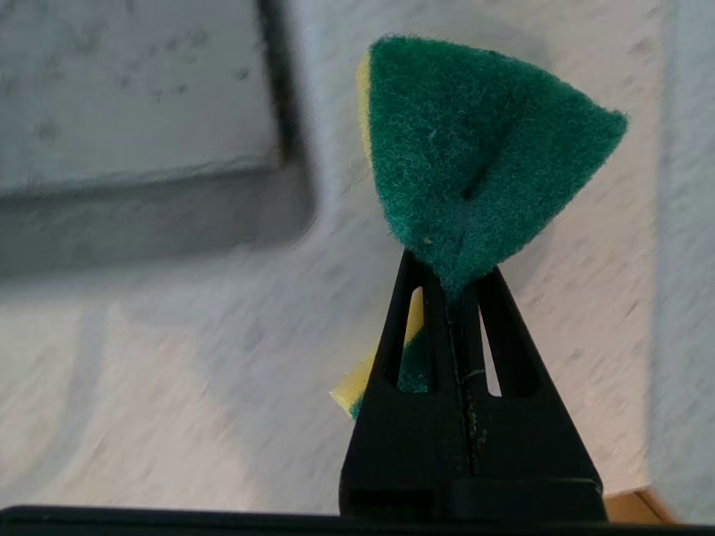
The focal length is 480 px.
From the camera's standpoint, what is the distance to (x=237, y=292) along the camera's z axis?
0.458 ft

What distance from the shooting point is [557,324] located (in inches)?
6.01

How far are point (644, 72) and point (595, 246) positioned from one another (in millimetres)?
54

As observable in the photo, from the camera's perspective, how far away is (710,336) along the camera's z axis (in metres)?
0.16

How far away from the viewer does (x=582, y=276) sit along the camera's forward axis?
15.0 cm

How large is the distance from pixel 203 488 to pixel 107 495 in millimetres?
27

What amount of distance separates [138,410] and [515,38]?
0.493ft

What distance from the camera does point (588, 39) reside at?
0.13 m

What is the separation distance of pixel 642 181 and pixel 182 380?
153mm

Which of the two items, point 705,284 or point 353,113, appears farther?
point 705,284

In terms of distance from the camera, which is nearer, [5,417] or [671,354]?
[5,417]

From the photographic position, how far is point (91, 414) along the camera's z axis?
140mm

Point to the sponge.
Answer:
(477, 152)

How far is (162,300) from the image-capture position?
0.14 m

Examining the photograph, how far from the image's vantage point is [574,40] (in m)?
0.13

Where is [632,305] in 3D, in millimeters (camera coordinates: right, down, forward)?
(94, 13, 155)

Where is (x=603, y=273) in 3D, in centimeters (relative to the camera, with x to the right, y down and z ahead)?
(8.1, 0.2, 15.1)
